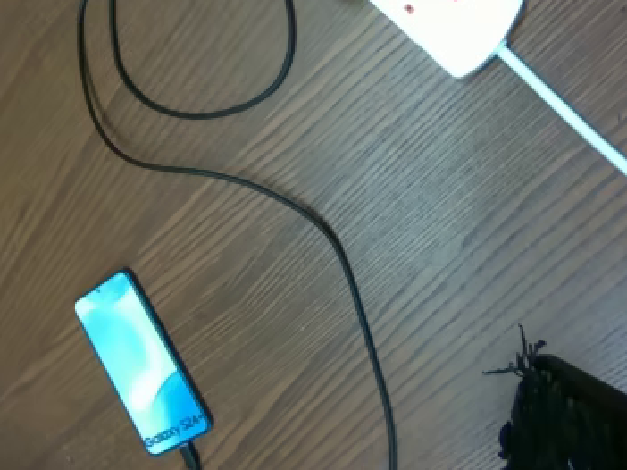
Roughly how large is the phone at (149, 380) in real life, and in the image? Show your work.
Physical size ≈ 15.9 cm
Endpoints: (100, 284), (183, 444)
Apparent size = √((183 − 100)² + (444 − 284)²) = 180 px
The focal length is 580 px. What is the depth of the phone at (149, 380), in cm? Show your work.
Distance from the camera = focal length × physical size ÷ apparent size = 580 × 15.9 ÷ 180 = 51.2 cm
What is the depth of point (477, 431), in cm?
41.1
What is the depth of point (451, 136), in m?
0.408
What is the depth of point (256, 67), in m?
0.466
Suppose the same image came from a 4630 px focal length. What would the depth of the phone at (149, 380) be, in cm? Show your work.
Distance from the camera = focal length × physical size ÷ apparent size = 4630 × 15.9 ÷ 180 = 409.0 cm
